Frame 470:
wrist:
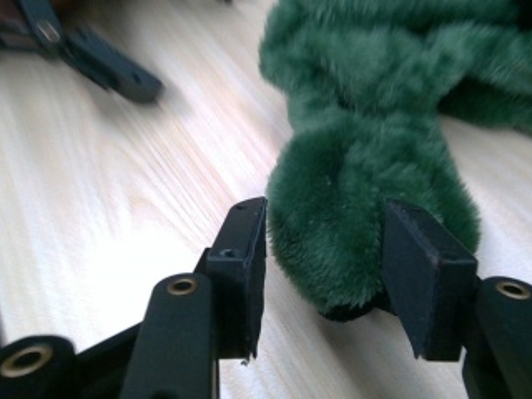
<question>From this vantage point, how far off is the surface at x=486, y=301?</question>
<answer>about 6.1 centimetres</answer>
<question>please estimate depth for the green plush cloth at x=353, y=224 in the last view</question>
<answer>about 8.9 centimetres</answer>
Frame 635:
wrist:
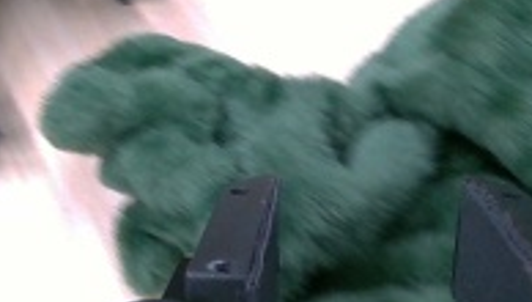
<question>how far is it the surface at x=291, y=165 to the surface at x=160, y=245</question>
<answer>about 3.8 centimetres</answer>
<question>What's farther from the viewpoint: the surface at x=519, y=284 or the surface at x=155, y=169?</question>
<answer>the surface at x=155, y=169</answer>
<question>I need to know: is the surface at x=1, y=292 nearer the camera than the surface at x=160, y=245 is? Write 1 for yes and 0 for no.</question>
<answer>0</answer>
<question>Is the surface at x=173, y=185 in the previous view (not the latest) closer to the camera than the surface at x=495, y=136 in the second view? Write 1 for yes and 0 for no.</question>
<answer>0</answer>
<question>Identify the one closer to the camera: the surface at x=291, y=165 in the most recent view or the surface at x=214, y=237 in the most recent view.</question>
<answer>the surface at x=214, y=237 in the most recent view</answer>
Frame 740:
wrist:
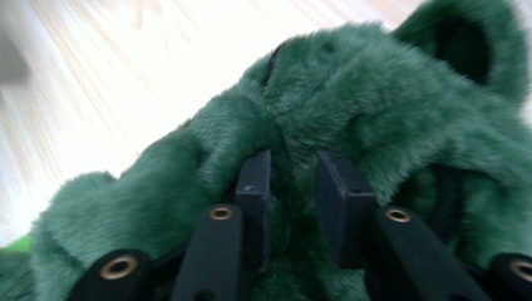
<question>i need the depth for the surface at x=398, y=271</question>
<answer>about 5.2 centimetres</answer>
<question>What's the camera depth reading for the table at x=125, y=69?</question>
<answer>about 16.3 centimetres</answer>
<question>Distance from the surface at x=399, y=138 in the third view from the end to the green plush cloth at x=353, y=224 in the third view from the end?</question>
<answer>about 3.5 centimetres</answer>
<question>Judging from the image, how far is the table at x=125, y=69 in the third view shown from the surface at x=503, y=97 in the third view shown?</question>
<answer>about 19.2 centimetres</answer>
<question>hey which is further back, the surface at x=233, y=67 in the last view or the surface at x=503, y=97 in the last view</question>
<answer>the surface at x=233, y=67 in the last view</answer>
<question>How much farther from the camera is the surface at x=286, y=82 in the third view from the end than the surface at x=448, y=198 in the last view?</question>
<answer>5.8 centimetres</answer>
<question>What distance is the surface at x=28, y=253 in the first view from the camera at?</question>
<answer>about 16.5 centimetres</answer>
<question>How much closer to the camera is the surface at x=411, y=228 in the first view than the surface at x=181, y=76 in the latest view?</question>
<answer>8.5 centimetres</answer>
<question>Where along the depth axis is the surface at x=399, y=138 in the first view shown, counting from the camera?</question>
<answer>about 10.5 centimetres</answer>
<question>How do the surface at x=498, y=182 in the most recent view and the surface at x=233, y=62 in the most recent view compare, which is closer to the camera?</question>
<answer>the surface at x=498, y=182 in the most recent view</answer>
